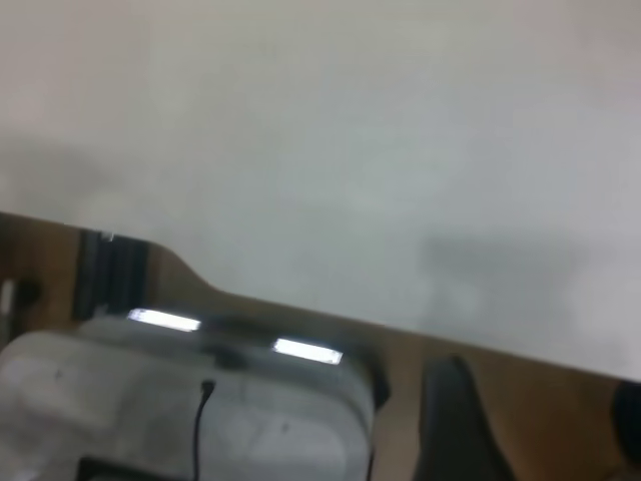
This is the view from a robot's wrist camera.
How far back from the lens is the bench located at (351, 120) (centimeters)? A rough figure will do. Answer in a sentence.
The camera's distance to the bench located at (351, 120) comes out to 42 cm.

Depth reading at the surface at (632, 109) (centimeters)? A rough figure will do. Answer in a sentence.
The photo places the surface at (632, 109) at a depth of 40 cm.

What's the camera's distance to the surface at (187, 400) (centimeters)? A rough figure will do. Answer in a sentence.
By my estimate, the surface at (187, 400) is 42 cm from the camera.

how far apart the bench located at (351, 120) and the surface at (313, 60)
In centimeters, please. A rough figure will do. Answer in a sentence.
The straight-line distance between the bench located at (351, 120) and the surface at (313, 60) is 5 cm.

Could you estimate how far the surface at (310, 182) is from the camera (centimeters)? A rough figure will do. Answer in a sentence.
The surface at (310, 182) lies at roughly 43 cm from the camera.

